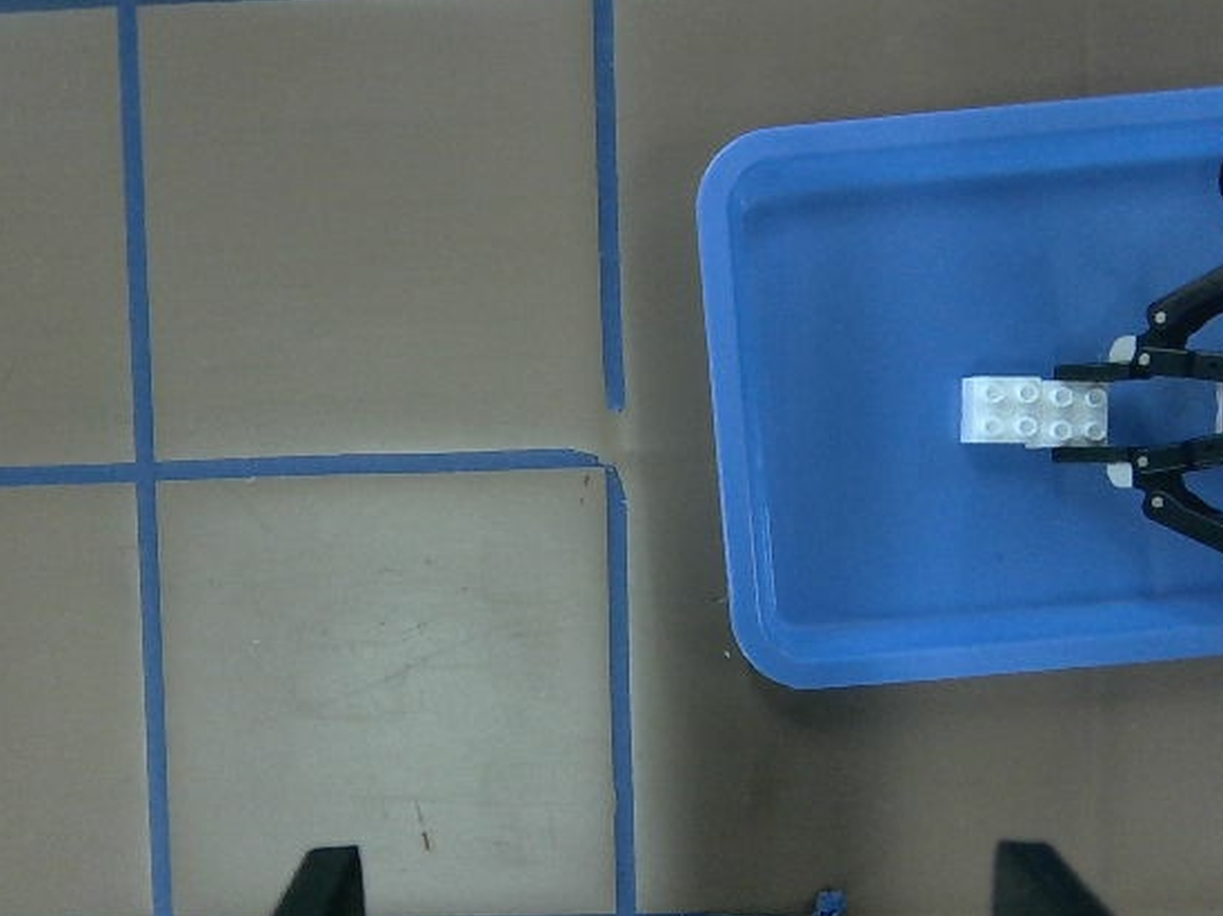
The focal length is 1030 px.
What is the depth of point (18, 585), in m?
0.532
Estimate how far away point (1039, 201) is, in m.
0.509
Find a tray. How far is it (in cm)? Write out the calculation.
Pixel: (957, 654)
Edges: (996, 110), (1041, 669)
Apparent size = √((1041 - 996)² + (669 - 110)²) = 561 px
True size ≈ 26.3 cm
Distance from the camera = focal length × true size / apparent size = 1030 × 26.3 / 561 = 48.3 cm
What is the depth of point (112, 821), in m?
0.536
